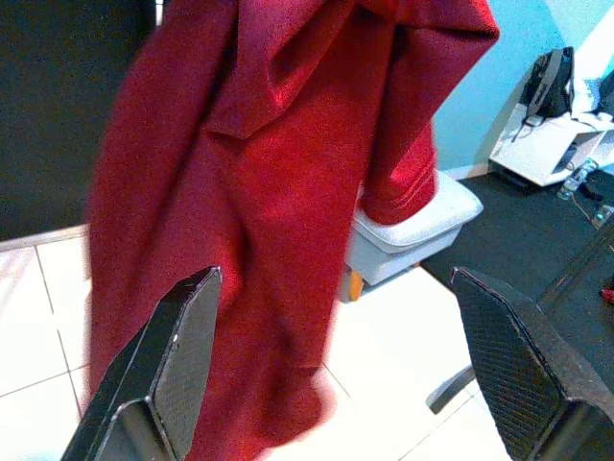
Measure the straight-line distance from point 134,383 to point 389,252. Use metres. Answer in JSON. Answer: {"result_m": 0.966}
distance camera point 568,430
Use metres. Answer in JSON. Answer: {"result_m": 0.068}
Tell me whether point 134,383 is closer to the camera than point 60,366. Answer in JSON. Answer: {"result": true}
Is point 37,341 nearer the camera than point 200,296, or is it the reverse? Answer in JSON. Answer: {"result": "point 200,296"}
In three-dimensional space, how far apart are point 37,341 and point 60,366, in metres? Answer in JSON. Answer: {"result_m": 0.095}
